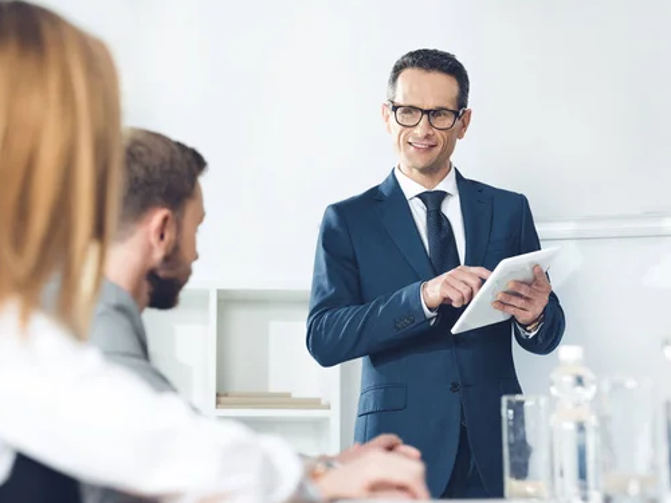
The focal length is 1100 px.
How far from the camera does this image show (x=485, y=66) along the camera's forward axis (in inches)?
138

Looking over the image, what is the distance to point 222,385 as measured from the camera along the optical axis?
348 cm

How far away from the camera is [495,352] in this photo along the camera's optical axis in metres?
2.62

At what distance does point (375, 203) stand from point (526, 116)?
87 cm

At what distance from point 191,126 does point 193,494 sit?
2631mm

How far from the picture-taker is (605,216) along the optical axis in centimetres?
335

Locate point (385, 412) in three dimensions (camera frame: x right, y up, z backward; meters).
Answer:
(0.12, -0.38, -2.58)

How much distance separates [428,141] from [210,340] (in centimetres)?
98

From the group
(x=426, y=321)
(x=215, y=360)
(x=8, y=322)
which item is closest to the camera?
(x=8, y=322)

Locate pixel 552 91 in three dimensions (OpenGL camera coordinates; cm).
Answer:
(68, 50, -346)

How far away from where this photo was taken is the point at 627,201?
3373 millimetres

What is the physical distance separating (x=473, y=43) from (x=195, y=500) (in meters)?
2.63

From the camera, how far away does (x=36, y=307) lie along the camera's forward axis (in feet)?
3.71

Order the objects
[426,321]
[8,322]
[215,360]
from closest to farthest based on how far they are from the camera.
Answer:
[8,322], [426,321], [215,360]

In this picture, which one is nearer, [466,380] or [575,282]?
[466,380]

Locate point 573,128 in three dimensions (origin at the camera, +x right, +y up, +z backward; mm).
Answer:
(745, 386, -3438)

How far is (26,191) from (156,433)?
299mm

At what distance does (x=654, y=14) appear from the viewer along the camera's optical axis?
3430mm

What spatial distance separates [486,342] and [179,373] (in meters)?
1.25

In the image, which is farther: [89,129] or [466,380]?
[466,380]

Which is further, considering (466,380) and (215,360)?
(215,360)

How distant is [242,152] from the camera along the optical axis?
3.59 meters

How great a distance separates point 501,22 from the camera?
11.6ft
